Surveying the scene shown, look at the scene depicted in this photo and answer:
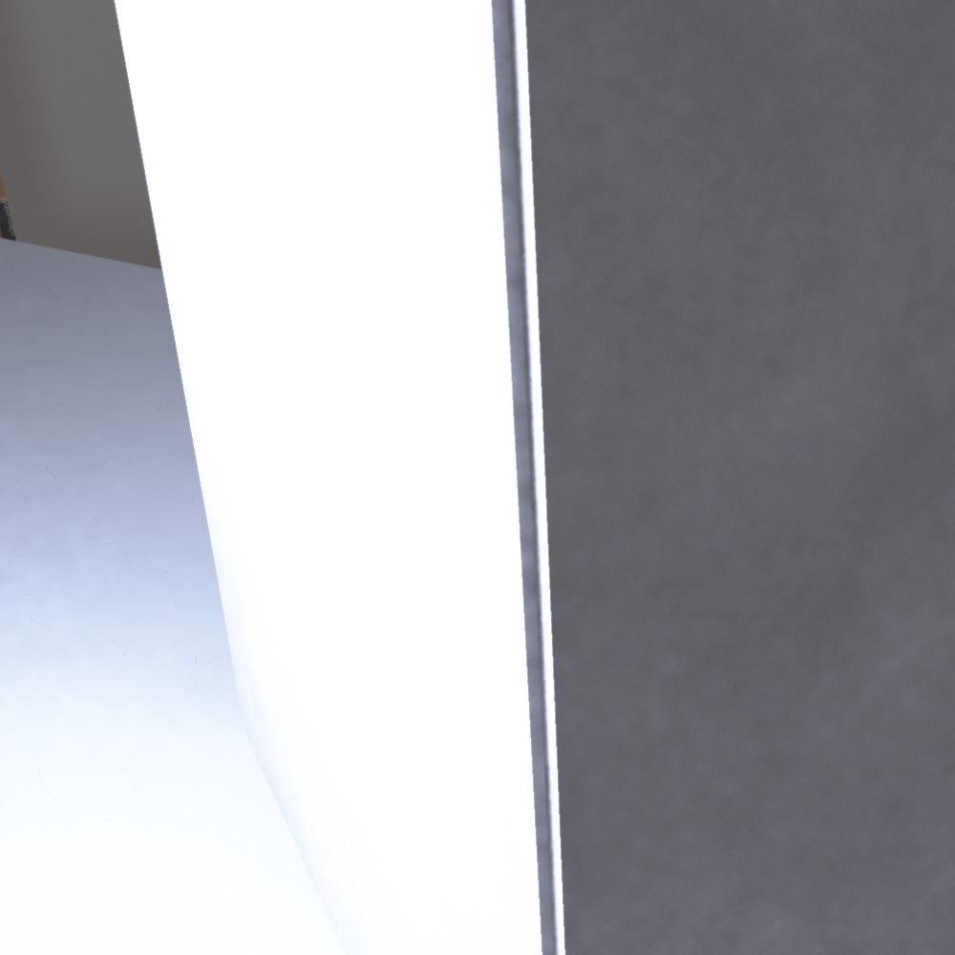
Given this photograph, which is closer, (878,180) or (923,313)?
(878,180)

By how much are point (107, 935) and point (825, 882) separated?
460 mm

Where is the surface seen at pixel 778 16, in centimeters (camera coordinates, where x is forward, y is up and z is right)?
(29.5, 9.3, 6.0)

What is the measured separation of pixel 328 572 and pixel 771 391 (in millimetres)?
249

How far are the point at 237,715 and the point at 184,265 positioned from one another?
338 mm

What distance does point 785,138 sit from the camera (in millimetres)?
309

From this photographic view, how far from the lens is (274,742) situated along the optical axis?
792 mm

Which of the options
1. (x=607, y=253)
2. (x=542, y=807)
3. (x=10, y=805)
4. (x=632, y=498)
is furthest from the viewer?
(x=10, y=805)

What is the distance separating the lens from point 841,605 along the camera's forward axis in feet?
1.245

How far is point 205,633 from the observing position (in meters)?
0.991

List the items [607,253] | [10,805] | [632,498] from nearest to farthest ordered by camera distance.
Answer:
[607,253] → [632,498] → [10,805]

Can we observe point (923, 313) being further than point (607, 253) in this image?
Yes

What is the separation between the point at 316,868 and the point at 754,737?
426 mm

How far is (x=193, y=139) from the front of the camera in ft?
1.927

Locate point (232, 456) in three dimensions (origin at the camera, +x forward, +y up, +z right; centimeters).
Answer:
(68.8, 1.0, -11.5)

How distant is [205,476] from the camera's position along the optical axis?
2.581 ft

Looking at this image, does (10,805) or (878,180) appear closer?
(878,180)

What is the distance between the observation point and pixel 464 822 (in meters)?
0.450

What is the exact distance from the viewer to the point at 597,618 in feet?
1.142

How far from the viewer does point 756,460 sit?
0.346 metres

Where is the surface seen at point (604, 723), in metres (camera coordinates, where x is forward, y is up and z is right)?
(0.365, -0.061, 0.032)

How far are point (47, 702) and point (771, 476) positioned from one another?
0.695 m

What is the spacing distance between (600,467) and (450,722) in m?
0.137
